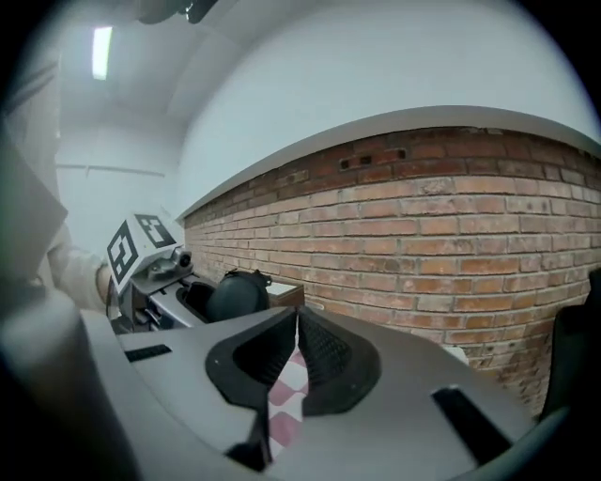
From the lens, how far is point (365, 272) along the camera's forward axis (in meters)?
0.436

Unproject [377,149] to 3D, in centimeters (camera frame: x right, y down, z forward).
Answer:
(25.1, -29.8, 39.5)

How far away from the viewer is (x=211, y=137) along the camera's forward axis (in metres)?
0.845

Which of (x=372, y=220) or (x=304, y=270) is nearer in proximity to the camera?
(x=372, y=220)

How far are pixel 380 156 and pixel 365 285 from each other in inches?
16.82

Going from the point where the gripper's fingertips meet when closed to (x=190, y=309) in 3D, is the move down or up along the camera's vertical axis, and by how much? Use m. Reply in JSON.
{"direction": "down", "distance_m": 0.020}

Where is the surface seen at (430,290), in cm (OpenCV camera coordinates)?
(38.0, 15.2, 32.0)

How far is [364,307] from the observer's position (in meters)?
0.435

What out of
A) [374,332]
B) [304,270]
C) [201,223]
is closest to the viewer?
[374,332]

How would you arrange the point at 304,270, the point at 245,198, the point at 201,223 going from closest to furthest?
the point at 304,270, the point at 245,198, the point at 201,223

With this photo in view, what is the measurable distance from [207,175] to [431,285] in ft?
4.315

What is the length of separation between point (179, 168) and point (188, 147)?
413 mm

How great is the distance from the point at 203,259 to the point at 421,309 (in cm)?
167.4

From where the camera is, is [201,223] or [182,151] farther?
[182,151]

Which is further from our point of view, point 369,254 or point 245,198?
point 245,198

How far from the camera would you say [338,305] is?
49.0 cm

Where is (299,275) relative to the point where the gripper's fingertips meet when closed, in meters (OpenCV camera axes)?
(-0.003, 0.102, 0.484)

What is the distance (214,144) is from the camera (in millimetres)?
796

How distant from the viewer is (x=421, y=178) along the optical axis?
1.081ft

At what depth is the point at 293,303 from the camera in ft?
1.390

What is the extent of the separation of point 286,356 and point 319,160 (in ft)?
1.951

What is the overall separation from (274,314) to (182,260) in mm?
158

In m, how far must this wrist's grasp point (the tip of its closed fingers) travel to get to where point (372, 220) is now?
0.408

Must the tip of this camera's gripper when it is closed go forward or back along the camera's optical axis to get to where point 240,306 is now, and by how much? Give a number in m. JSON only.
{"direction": "forward", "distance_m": 0.027}

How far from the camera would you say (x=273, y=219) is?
0.670 metres

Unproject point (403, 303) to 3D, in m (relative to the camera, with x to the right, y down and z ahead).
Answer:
(0.316, 0.201, 0.365)

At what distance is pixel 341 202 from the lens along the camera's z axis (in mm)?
480
